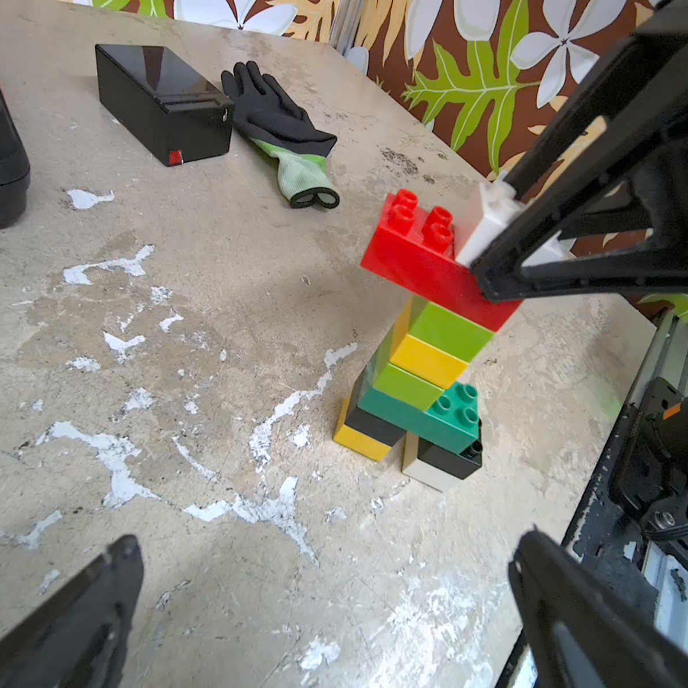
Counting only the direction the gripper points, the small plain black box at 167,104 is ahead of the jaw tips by twenty-nine centimetres.
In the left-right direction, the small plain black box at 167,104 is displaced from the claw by thirteen centimetres left.
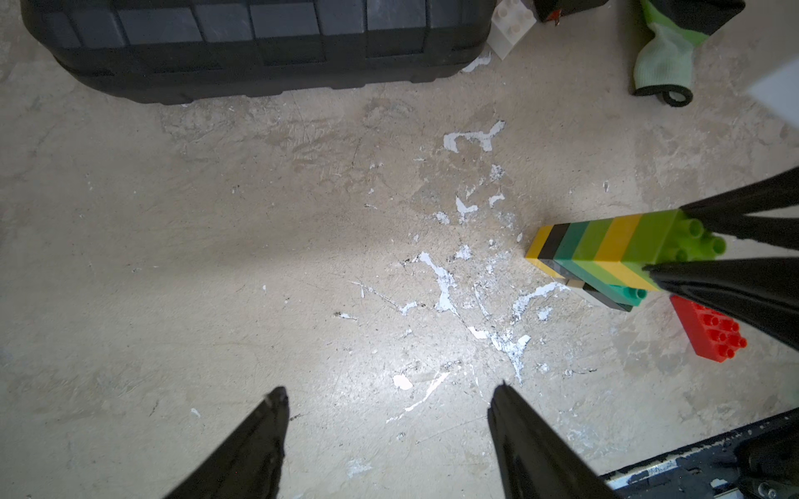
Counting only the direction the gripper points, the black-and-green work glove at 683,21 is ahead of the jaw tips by twenty-five centimetres.
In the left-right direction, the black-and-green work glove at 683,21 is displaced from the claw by twenty-six centimetres right.
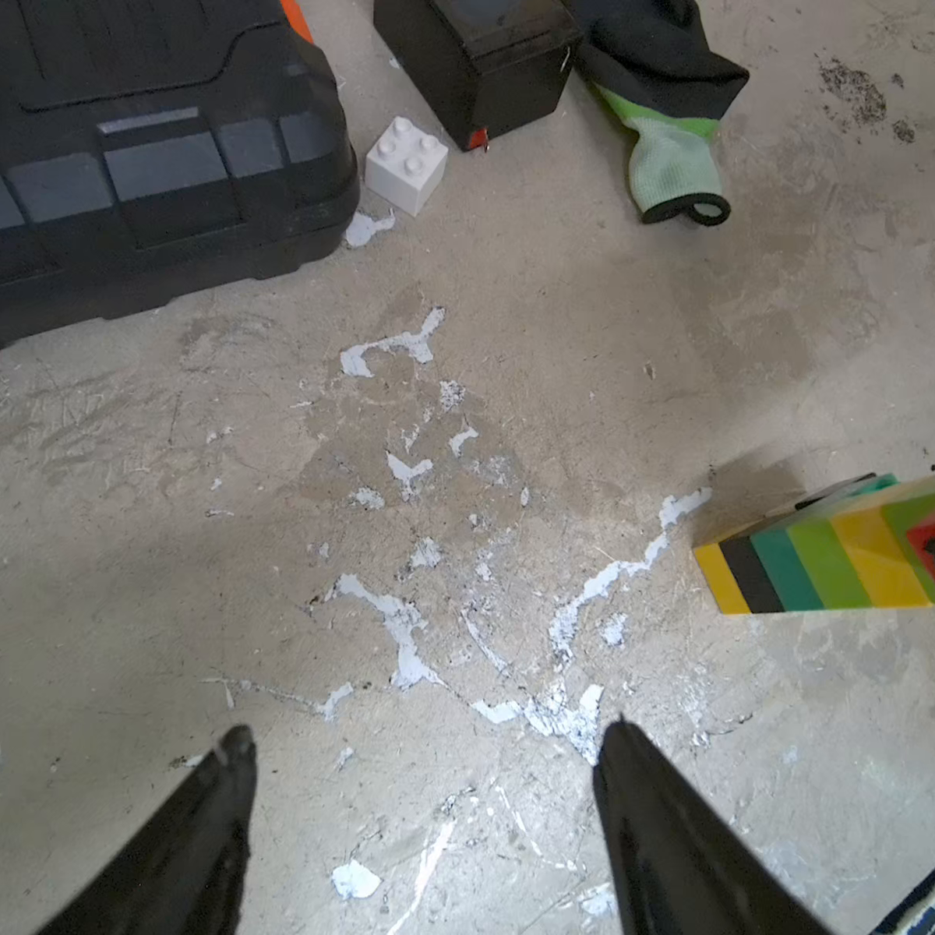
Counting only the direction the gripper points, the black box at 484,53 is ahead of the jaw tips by twenty-five centimetres.
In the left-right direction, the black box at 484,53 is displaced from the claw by two centimetres right.
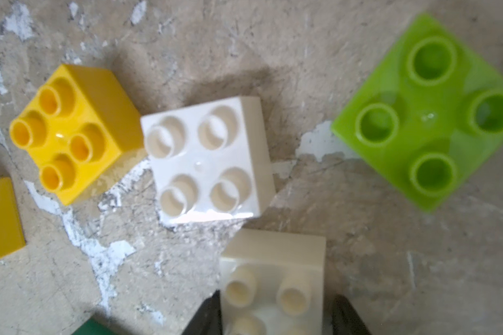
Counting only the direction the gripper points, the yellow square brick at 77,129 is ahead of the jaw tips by two centimetres.
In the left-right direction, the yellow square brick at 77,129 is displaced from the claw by six centimetres left.
